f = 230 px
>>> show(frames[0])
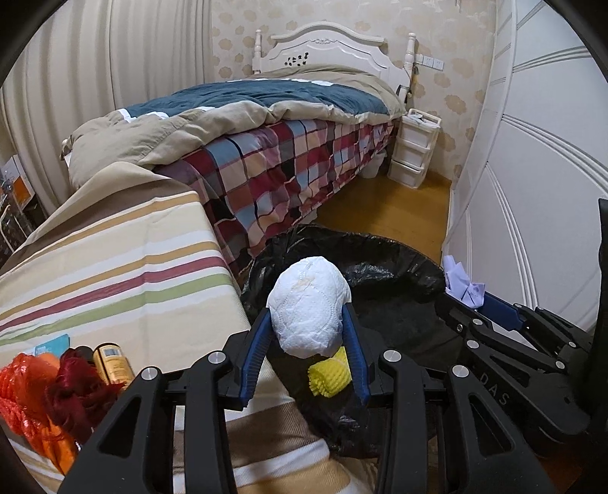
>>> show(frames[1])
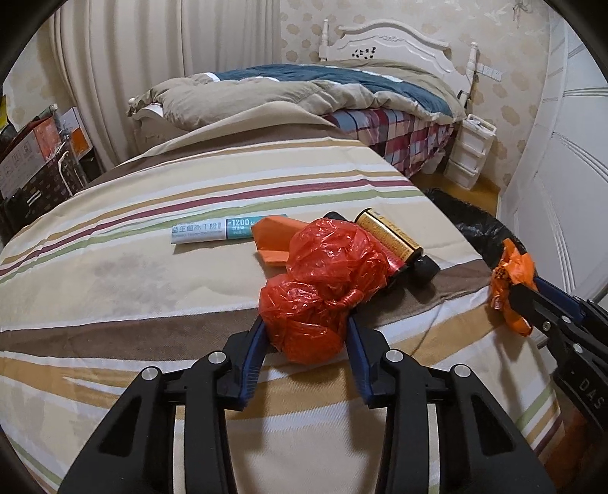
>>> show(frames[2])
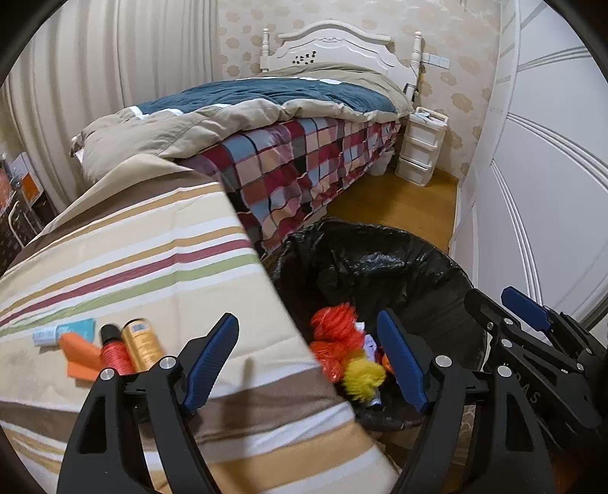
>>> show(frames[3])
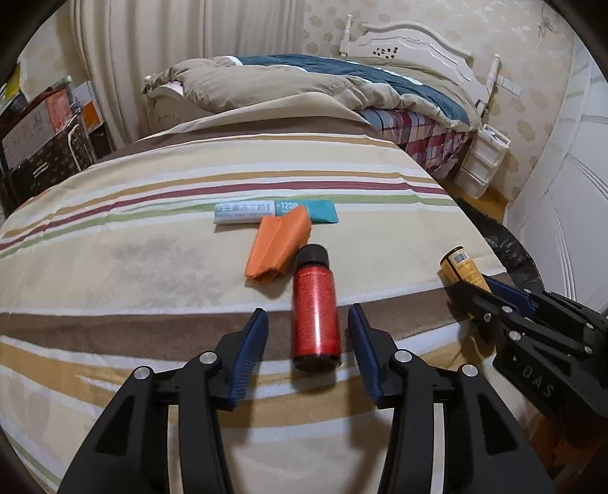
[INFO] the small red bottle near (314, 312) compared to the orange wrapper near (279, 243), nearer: the small red bottle
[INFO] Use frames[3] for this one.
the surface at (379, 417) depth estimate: 0.10 metres
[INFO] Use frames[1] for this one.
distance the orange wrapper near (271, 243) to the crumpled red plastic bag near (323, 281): 0.07 metres
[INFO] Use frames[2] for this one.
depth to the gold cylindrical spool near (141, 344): 0.11 metres
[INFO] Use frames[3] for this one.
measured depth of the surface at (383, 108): 0.49 metres
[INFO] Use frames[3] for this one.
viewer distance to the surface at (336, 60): 1.31 metres
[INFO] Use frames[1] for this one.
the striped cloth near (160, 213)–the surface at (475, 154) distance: 1.92 metres
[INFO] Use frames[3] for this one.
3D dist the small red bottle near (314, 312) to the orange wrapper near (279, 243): 0.05 metres
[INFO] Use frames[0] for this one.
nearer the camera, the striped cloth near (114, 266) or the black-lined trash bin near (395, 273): the striped cloth
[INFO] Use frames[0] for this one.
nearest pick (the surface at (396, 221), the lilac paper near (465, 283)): the lilac paper near (465, 283)
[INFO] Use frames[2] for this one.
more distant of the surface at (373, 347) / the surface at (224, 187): the surface at (224, 187)
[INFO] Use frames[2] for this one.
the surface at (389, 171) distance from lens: 1.70 metres
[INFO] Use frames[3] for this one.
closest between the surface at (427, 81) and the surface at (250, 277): the surface at (250, 277)
